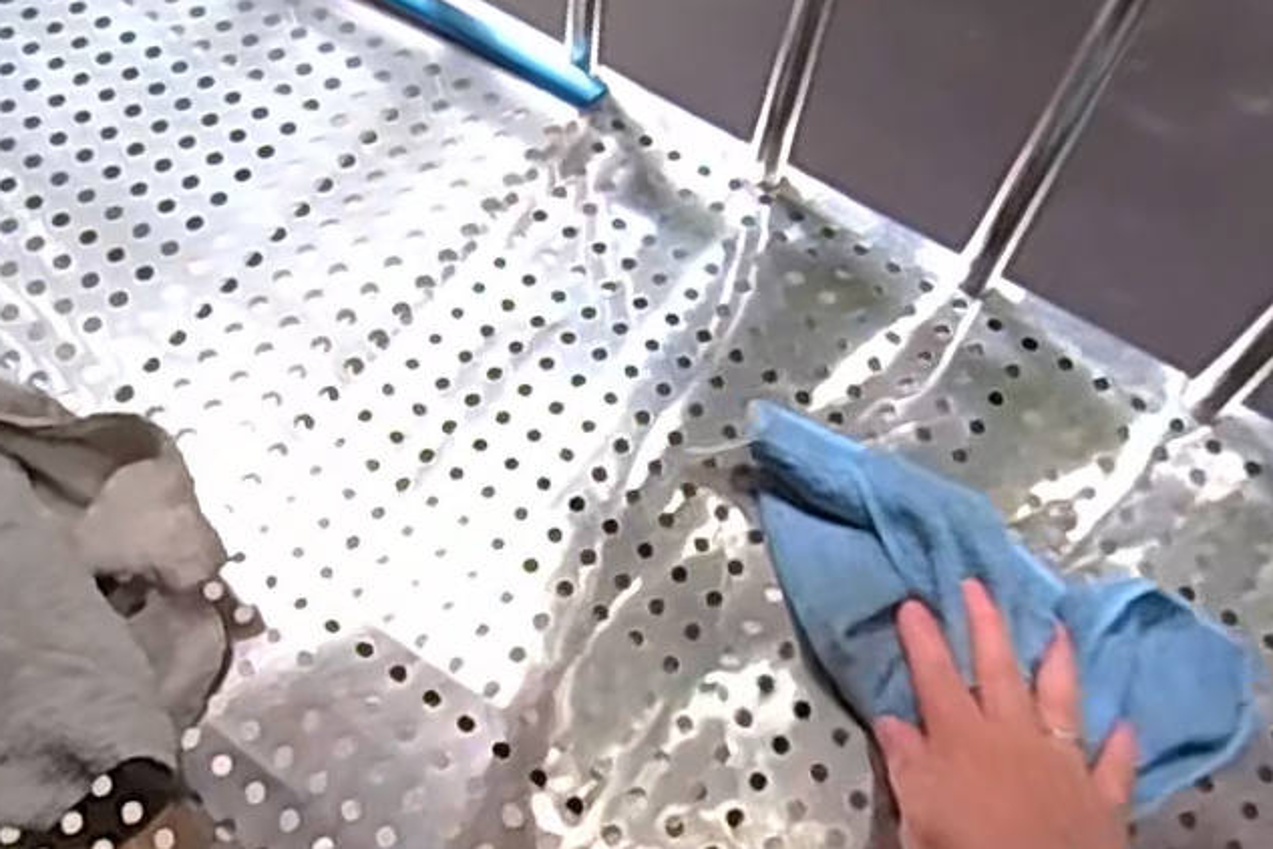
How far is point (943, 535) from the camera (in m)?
0.552
